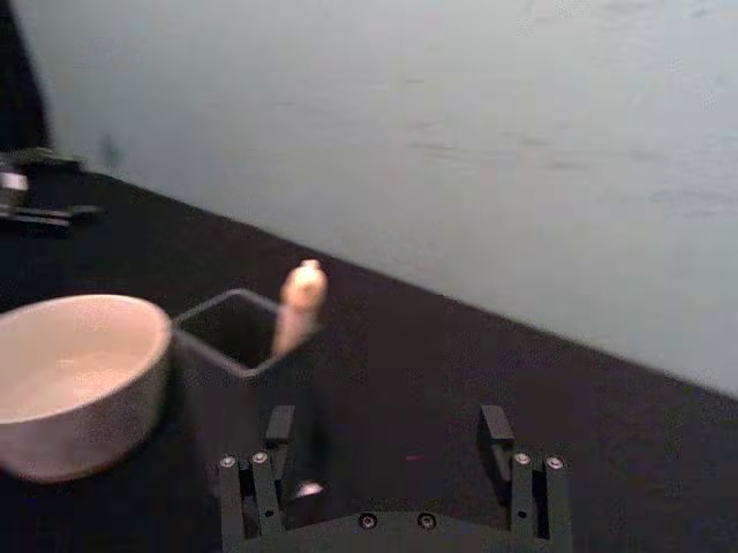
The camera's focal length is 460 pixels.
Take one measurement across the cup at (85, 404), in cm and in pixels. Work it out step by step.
Real span: about 13.2 cm
Endpoints: (85, 295), (85, 475)
Span in pixels = 475 - 295 = 180 px
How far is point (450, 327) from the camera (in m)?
0.45
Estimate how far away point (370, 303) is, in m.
0.49
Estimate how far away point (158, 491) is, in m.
0.28
